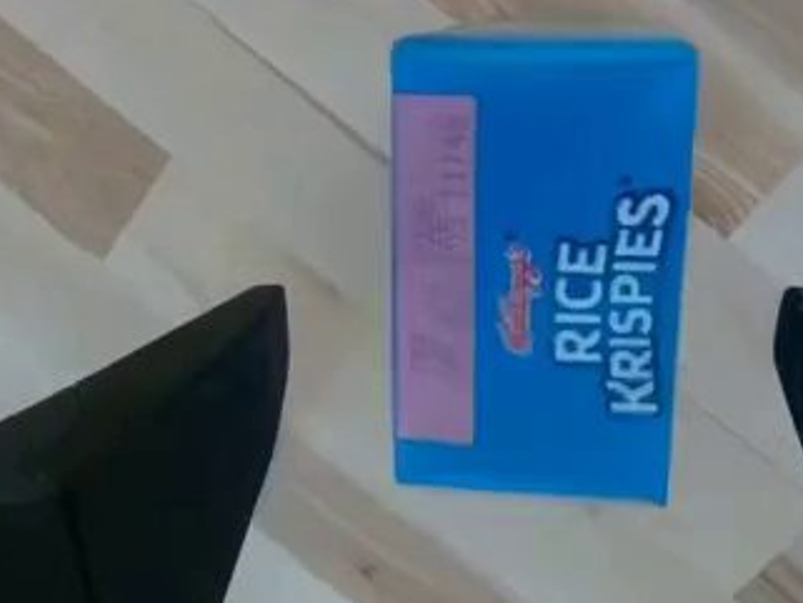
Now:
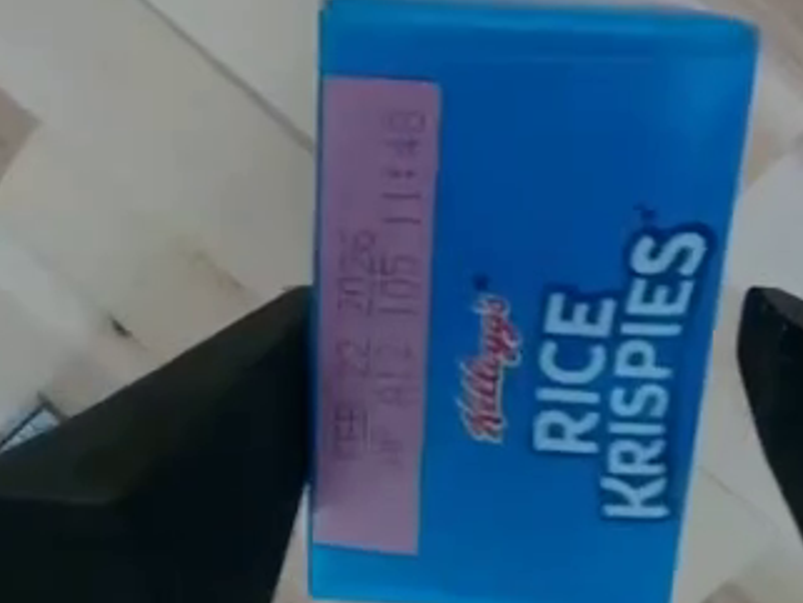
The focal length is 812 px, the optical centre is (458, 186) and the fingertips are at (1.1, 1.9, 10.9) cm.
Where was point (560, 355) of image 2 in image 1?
[570, 288]
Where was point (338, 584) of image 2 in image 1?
[417, 470]
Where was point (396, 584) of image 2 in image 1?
[457, 469]
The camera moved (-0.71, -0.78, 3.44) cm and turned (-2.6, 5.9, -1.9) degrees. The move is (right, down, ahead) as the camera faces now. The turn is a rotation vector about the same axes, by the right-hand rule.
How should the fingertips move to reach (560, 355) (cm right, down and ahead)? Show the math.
Same point in image 1: (570, 288)
Lens distortion: small
With the camera's turn undone = (570, 288) rotated by (2.6, -5.9, 1.9) degrees = (483, 252)
Parallax in y = 252 - 355 = -103 px
Pixels from centre = 252 - 186 = 66 px
Depth = (focal length · move down - pixels from centre · move ahead) / parallax = (812 · (-0.78) - 66 · 3.44) / (-103) = (-633.36 - 227.04) / (-103) = -860.4 / (-103) = 8.4 cm
Right of the camera = (x - centre x) · depth / focal length = (560 - 458) · 8.4 / 812 = 1.1 cm
Down from the camera = (y - centre y) · depth / focal length = (355 - 186) · 8.4 / 812 = 1.7 cm
From the fingertips = (right, down, depth) - fingertips = (1.1, 1.7, 8.4) - (1.1, 1.9, 10.9) = (0.0, -0.2, -2.5) cm
Would the fingertips close on that exact spot? maybe
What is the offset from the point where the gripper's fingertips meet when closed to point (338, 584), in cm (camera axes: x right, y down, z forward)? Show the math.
Same point in image 1: (417, 470)
Lens distortion: small
With the camera's turn undone = (417, 470) rotated by (2.6, -5.9, 1.9) degrees = (325, 429)
Parallax in y = 429 - 584 = -155 px
Pixels from centre = 429 - 186 = 243 px
Depth = (focal length · move down - pixels from centre · move ahead) / parallax = (812 · (-0.78) - 243 · 3.44) / (-155) = (-633.36 - 835.92) / (-155) = -1469.28 / (-155) = 9.5 cm
Right of the camera = (x - centre x) · depth / focal length = (338 - 458) · 9.5 / 812 = -1.4 cm
Down from the camera = (y - centre y) · depth / focal length = (584 - 186) · 9.5 / 812 = 4.7 cm
From the fingertips = (right, down, depth) - fingertips = (-1.4, 4.7, 9.5) - (1.1, 1.9, 10.9) = (-2.5, 2.8, -1.4) cm
Would the fingertips close on that exact spot? no
